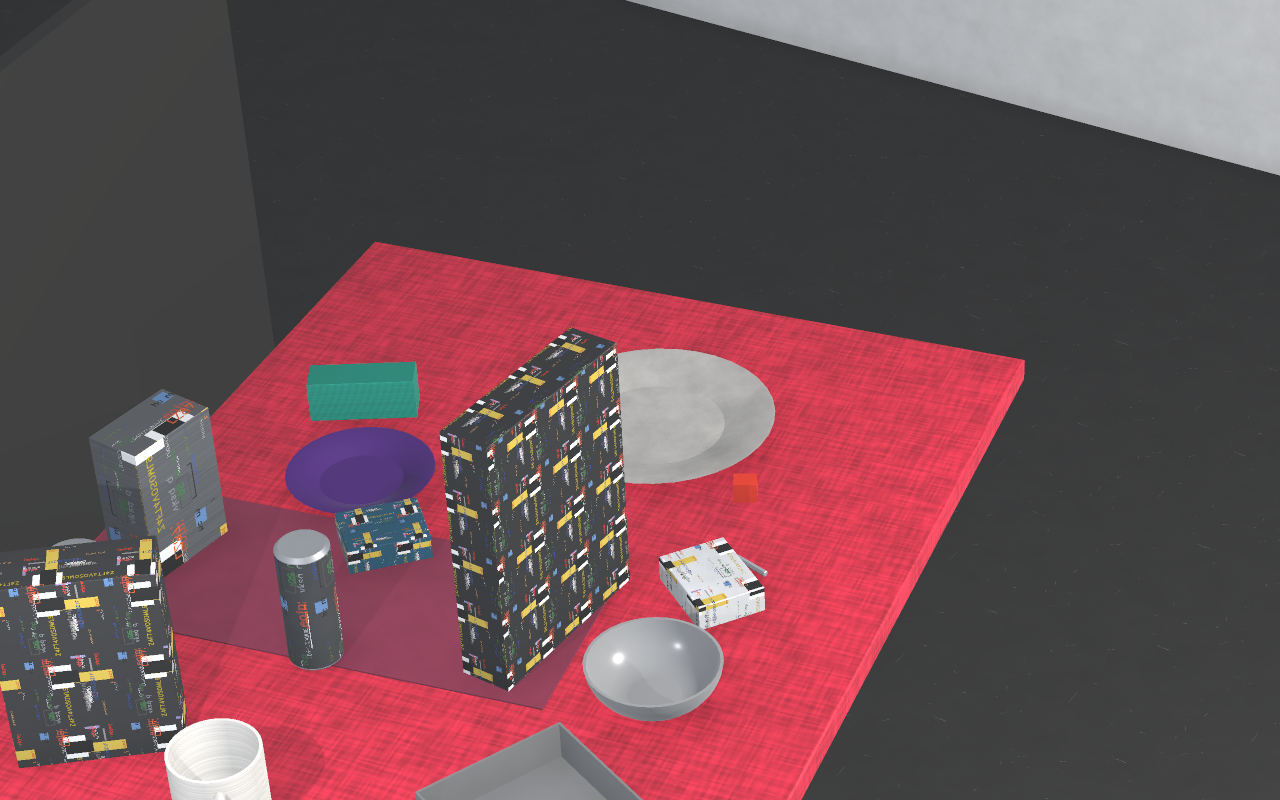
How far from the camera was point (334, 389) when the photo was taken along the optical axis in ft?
9.655

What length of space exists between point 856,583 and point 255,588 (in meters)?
0.595

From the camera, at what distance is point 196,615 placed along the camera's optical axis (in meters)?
2.690

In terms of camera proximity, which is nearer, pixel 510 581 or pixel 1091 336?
pixel 510 581

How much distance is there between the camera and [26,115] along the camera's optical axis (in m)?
2.849

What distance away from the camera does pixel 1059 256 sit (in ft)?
15.321

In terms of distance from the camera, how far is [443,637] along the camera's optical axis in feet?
8.677

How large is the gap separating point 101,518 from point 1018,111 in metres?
2.464

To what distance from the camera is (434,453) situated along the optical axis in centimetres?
290.6

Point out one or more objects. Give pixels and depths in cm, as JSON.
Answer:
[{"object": "can", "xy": [308, 599], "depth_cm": 255.9}]

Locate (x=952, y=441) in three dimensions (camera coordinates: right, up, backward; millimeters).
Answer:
(329, -44, -2884)

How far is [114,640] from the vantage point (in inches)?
96.35

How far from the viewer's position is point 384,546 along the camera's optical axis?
272.7 centimetres

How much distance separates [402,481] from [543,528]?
1.168 ft

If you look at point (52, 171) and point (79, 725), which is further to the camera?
point (52, 171)

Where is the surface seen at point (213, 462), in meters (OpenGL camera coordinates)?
(-0.428, -0.063, -2.750)

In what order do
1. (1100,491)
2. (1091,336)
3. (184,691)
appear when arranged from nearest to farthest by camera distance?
(184,691) < (1100,491) < (1091,336)

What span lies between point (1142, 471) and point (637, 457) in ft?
4.852
